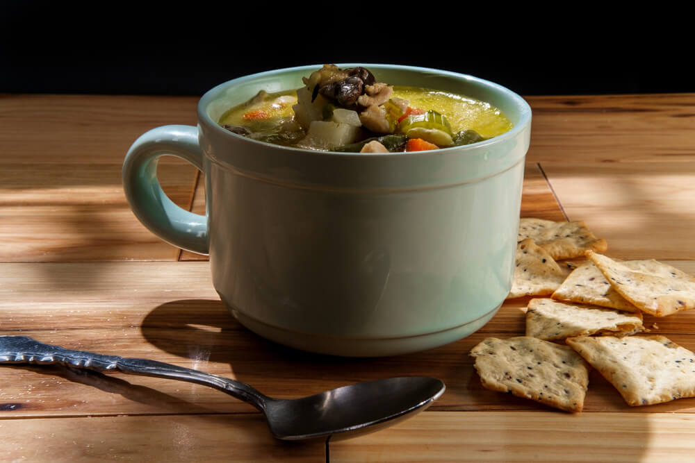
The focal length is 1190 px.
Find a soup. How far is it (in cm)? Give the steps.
Location: (364, 116)
Edges: (226, 112), (510, 123)
Apparent size = √((510 - 226)² + (123 - 112)²) = 284 px
True size ≈ 9.8 cm
Depth = focal length · true size / apparent size = 1190 · 9.8 / 284 = 41.1 cm
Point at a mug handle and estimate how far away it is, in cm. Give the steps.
Location: (152, 191)
Edges: (152, 129), (178, 247)
Apparent size = √((178 - 152)² + (247 - 129)²) = 121 px
True size ≈ 4.4 cm
Depth = focal length · true size / apparent size = 1190 · 4.4 / 121 = 43.3 cm
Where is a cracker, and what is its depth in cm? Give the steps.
Location: (534, 371)
Edges: (471, 352), (588, 386)
Apparent size = √((588 - 471)² + (386 - 352)²) = 122 px
True size ≈ 4.1 cm
Depth = focal length · true size / apparent size = 1190 · 4.1 / 122 = 40.0 cm
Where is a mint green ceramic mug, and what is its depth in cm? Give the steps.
Location: (345, 223)
Edges: (128, 198), (515, 242)
Apparent size = √((515 - 128)² + (242 - 198)²) = 389 px
True size ≈ 12.6 cm
Depth = focal length · true size / apparent size = 1190 · 12.6 / 389 = 38.5 cm
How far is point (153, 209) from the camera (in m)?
0.437
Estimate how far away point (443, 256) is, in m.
0.386
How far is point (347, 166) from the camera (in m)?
0.364
